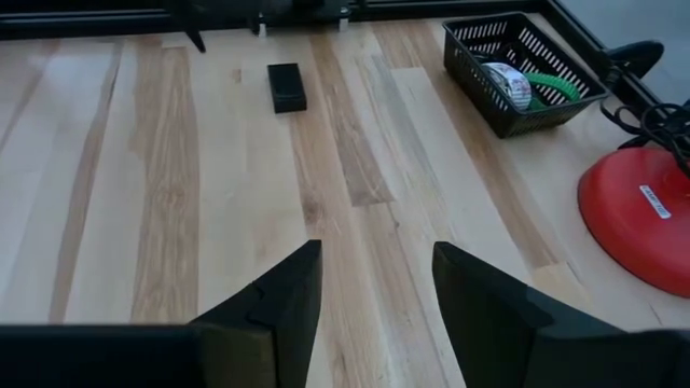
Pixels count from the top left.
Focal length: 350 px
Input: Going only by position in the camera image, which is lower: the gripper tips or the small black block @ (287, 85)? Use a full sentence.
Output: In the camera image, the gripper tips appear lower than the small black block @ (287, 85).
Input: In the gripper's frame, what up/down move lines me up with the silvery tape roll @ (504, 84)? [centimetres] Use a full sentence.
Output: The TCP, moving up or down in the gripper frame to center on the silvery tape roll @ (504, 84), needs to go 3.8 cm up.
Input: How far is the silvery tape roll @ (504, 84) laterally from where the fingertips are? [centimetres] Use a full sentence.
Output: The lateral offset of the silvery tape roll @ (504, 84) from the gripper fingertips is 14.4 cm to the right.
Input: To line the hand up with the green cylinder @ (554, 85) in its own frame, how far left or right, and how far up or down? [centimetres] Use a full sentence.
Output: The alignment correction needed for the green cylinder @ (554, 85) in the gripper's frame is 20.5 cm to the right and 3.7 cm up.
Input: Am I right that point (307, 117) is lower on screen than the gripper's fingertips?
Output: No.
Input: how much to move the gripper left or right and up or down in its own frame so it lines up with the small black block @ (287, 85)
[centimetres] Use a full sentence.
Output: To center the small black block @ (287, 85) on the tool axis, the gripper moves 7.4 cm to the left and 3.5 cm up.
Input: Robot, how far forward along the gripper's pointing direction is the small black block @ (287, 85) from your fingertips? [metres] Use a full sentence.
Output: The approach-axis offset between the TCP and the small black block @ (287, 85) is 0.295 m.
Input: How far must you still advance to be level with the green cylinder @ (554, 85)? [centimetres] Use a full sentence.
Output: The gripper's remaining advance to be level with the green cylinder @ (554, 85) is 28.2 cm.
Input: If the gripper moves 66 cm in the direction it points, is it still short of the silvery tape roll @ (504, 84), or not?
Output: no
